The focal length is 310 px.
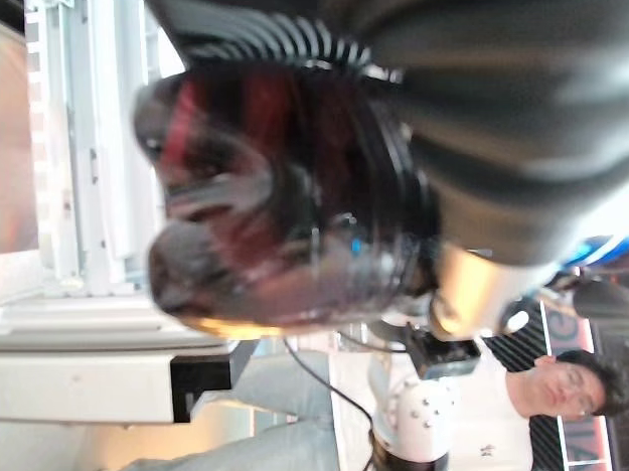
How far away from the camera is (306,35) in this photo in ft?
0.263

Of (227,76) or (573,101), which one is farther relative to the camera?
(227,76)

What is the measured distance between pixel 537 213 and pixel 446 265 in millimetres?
39

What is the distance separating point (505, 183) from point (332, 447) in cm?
87.4

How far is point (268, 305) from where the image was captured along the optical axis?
0.099 m

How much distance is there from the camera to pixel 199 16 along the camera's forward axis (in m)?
0.074

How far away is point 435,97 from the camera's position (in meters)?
0.061

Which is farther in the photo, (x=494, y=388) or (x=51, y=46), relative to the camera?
(x=494, y=388)

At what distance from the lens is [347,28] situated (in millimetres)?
63

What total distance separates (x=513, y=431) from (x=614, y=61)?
1.045m

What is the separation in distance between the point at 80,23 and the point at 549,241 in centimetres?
41.9

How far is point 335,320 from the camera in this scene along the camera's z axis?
109mm

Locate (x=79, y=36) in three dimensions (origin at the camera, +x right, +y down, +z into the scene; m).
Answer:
(-0.221, -0.187, 0.313)

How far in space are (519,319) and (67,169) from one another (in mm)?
385

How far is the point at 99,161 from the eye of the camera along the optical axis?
301 mm

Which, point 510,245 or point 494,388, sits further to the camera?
point 494,388

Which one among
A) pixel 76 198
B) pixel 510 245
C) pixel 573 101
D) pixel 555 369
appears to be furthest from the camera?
pixel 555 369

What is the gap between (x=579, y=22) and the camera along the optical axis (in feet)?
0.142

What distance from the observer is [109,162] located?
299 mm

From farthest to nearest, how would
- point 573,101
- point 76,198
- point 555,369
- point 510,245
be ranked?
point 555,369, point 76,198, point 510,245, point 573,101

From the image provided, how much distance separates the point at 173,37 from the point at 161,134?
2.6 cm

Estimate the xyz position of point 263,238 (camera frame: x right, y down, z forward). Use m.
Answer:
(-0.016, 0.001, 0.096)

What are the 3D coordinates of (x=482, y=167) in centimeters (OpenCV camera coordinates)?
(3.4, -1.4, 6.3)
